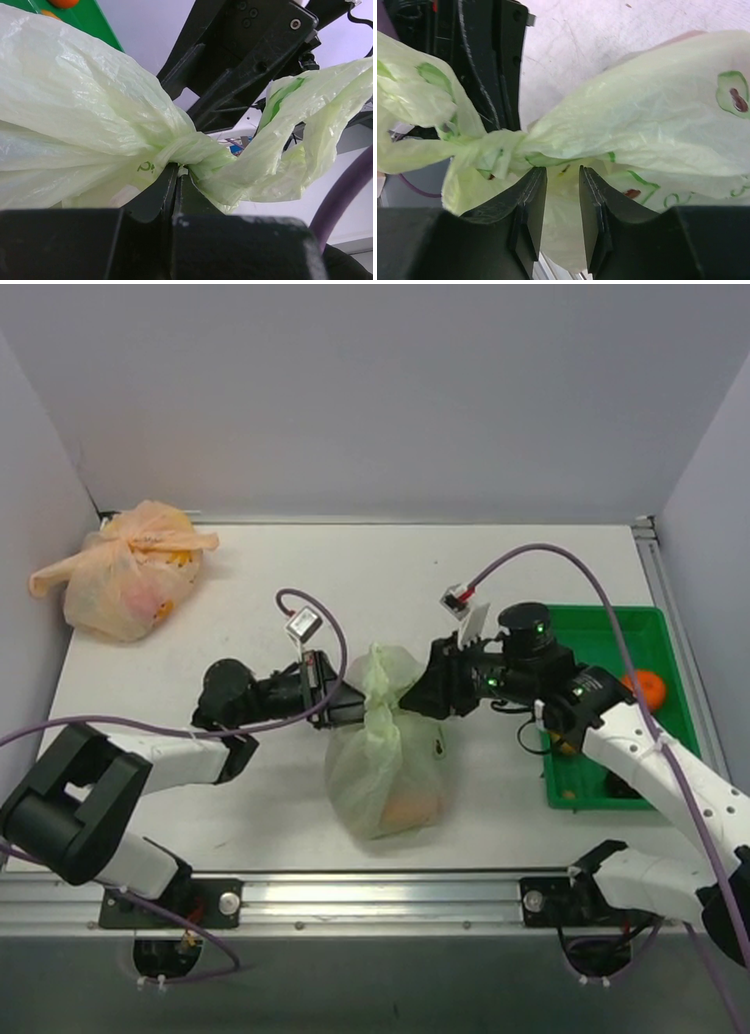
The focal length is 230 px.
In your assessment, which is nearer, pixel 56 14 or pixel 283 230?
pixel 283 230

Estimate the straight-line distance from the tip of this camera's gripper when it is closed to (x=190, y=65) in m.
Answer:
0.084

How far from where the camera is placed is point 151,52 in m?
0.682

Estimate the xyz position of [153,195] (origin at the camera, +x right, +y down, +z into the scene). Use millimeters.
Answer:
(-13, 21, 92)

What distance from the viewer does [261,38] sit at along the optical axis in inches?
5.85

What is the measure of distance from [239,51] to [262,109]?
1.219 feet

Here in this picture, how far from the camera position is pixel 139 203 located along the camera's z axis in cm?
8.2

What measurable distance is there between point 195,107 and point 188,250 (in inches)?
5.38

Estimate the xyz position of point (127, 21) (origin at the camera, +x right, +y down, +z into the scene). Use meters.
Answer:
(-0.157, -0.329, 0.621)

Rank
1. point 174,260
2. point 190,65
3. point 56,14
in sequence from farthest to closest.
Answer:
1. point 56,14
2. point 190,65
3. point 174,260

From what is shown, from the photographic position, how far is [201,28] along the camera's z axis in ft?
0.534

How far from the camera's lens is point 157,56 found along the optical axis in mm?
690

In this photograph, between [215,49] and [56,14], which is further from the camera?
[56,14]

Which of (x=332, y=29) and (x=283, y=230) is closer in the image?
(x=283, y=230)

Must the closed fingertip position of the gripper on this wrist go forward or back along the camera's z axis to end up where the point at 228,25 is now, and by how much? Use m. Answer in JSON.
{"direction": "forward", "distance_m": 0.022}

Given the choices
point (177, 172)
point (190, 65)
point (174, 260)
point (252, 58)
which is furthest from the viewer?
point (190, 65)

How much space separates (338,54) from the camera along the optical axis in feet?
2.389

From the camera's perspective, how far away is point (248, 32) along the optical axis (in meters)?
0.167

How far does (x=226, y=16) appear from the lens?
6.68 inches

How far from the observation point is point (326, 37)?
27.03 inches

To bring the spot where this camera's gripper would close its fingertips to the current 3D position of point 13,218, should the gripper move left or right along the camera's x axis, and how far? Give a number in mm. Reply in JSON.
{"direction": "left", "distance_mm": 20}

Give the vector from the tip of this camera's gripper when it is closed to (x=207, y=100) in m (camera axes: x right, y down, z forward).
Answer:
(0.020, -0.046, 0.011)

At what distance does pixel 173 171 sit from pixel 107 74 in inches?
2.31

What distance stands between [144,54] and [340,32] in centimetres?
59.0

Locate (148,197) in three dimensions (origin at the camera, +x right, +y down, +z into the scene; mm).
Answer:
(-15, 21, 90)

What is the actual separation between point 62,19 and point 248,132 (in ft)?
1.503

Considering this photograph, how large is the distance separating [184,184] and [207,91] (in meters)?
0.080
